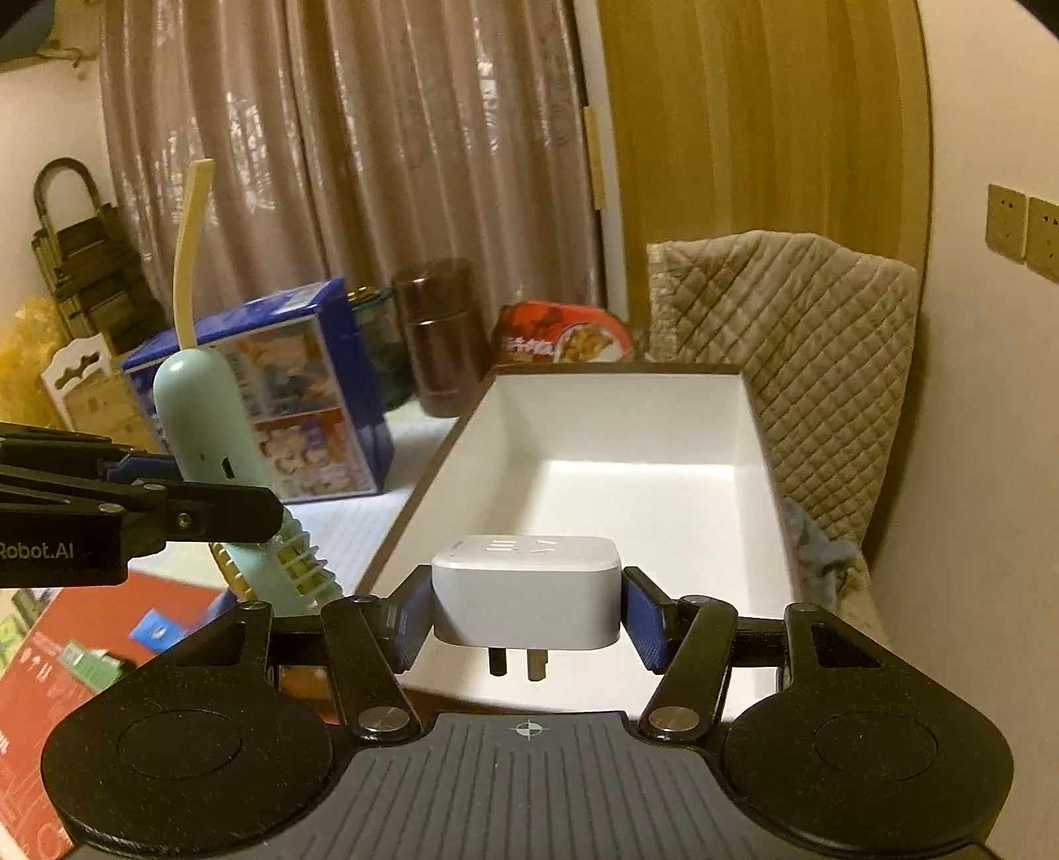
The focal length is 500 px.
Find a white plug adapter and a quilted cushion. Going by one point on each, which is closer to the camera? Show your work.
White plug adapter: pixel (502, 589), depth: about 12.1 cm
Quilted cushion: pixel (814, 317), depth: about 57.7 cm
Comparison: 12.1 < 57.7
Closer: white plug adapter
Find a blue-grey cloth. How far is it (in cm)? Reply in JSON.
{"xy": [821, 556], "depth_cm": 62.4}
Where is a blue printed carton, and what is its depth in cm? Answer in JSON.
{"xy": [292, 347], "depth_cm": 42.5}
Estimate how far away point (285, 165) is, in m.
1.280
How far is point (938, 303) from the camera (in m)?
0.537
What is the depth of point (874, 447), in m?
0.637
